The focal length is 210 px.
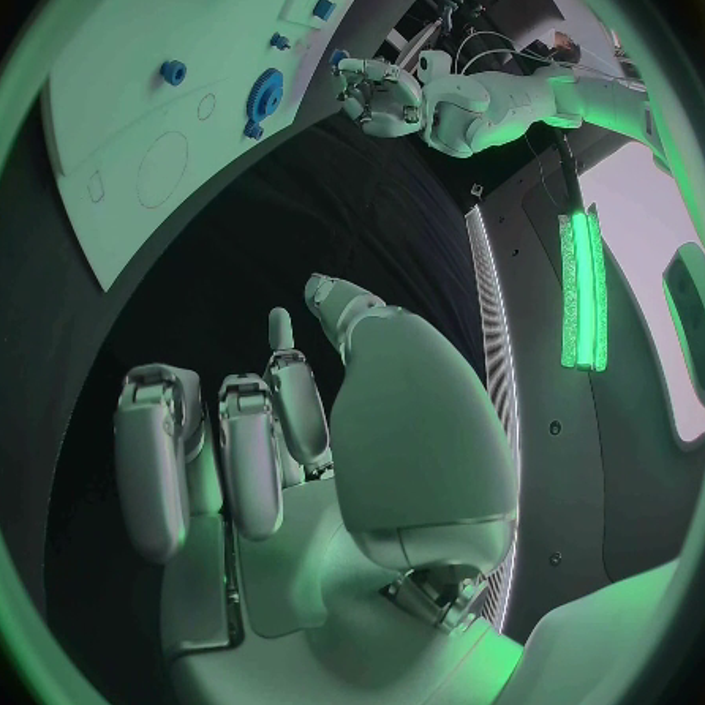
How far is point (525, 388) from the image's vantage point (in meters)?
1.28

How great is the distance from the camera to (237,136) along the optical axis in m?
0.20

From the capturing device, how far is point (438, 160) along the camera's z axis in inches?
88.45

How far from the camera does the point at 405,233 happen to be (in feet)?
4.46

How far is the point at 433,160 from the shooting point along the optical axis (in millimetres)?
2255

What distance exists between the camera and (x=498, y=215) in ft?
7.17

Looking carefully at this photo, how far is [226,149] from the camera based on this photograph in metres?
0.20

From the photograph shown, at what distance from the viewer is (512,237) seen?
1879 mm
